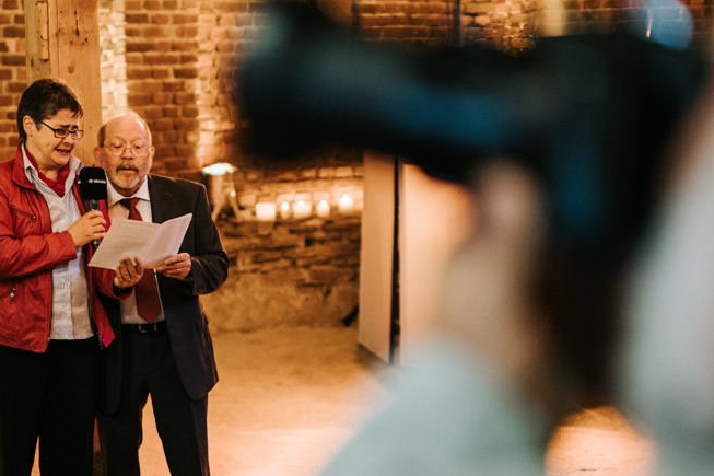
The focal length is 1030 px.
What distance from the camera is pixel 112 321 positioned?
3.44 m

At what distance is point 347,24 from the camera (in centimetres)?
178

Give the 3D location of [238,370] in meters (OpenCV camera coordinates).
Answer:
(-0.76, 0.85, 6.69)

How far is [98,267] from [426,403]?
1.63 meters

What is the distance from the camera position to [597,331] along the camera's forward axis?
1.92 m

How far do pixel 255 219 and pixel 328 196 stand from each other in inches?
24.0

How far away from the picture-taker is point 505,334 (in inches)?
77.9

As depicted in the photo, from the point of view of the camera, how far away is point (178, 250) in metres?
3.48

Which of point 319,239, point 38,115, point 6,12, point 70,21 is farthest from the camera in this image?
point 319,239

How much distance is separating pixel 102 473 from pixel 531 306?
2.69 meters

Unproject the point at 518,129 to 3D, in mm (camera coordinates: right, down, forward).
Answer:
(292, -195, 1859)

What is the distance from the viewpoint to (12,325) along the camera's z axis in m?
3.06

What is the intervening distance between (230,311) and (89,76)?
381 centimetres

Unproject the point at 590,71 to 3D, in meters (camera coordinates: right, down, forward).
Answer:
(0.42, -0.30, 1.83)

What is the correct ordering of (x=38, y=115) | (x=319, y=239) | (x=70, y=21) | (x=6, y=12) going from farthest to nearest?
(x=319, y=239) > (x=6, y=12) > (x=70, y=21) > (x=38, y=115)

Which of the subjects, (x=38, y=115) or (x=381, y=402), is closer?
(x=381, y=402)

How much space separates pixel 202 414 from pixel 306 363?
3.29 m

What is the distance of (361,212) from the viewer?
778 cm

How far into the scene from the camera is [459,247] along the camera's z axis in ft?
6.96

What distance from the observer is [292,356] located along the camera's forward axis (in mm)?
7042

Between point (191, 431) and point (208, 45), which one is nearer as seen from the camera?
point (191, 431)

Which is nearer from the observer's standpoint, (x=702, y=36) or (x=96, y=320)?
(x=702, y=36)

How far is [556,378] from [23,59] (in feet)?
17.0
